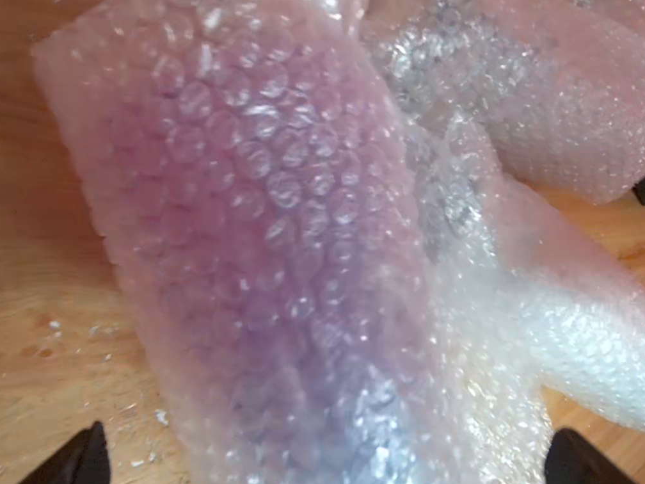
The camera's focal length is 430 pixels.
**Question:** remaining fingertip advance to the bubble wrap at pixel column 215, row 89 in centimeters?
**Answer:** 5.7

**Question:** Does the bubble wrap at pixel column 215, row 89 lie on the left-hand or right-hand side of the gripper?
**Answer:** left

**Question:** vertical distance from gripper axis to the bubble wrap at pixel column 215, row 89 (gripper frame) in centimeters? Positive means down.
**Answer:** -6.2

